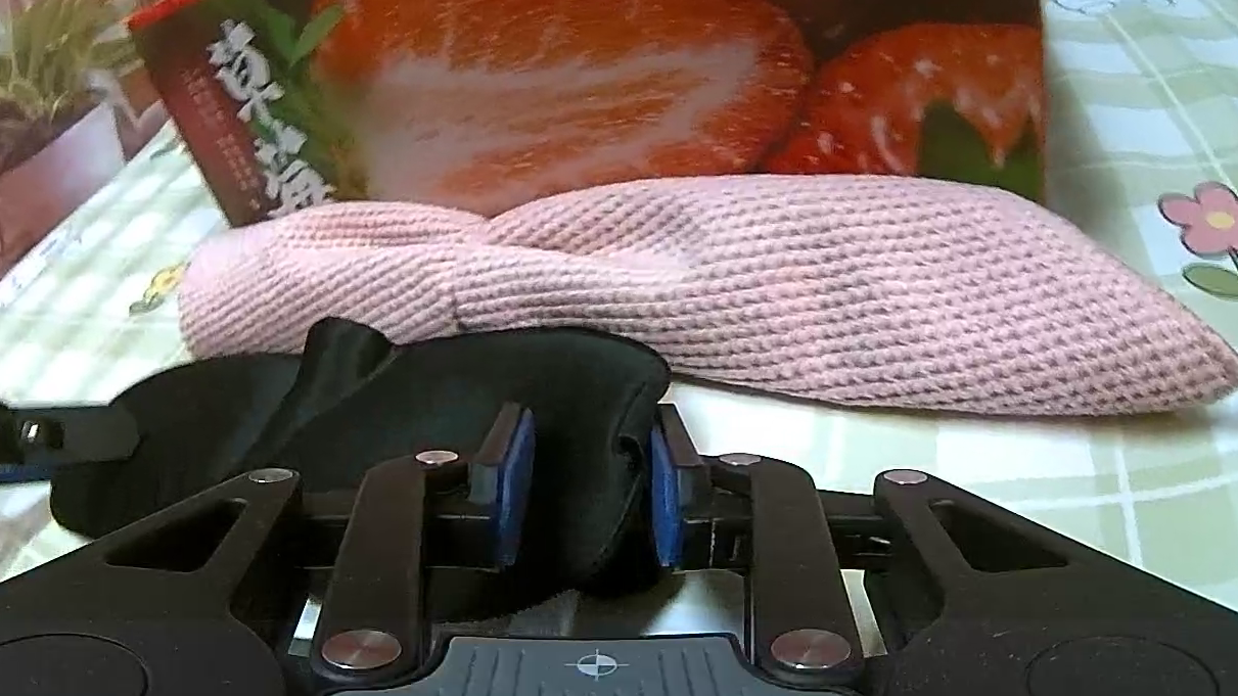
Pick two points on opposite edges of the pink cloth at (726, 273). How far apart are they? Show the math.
True size ≈ 5.2 cm
Edge pixels: (719, 384), (734, 176)
Size in pixels = √((734 − 719)² + (384 − 176)²) = 209 px
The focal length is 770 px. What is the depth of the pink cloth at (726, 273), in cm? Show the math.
Depth = focal length × true size / size in pixels = 770 × 5.2 / 209 = 19.2 cm
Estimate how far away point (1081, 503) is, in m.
0.128
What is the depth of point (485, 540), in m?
0.092
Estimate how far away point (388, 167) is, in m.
0.249
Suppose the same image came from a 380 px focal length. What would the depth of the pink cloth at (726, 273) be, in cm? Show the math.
Depth = focal length × true size / size in pixels = 380 × 5.2 / 209 = 9.5 cm
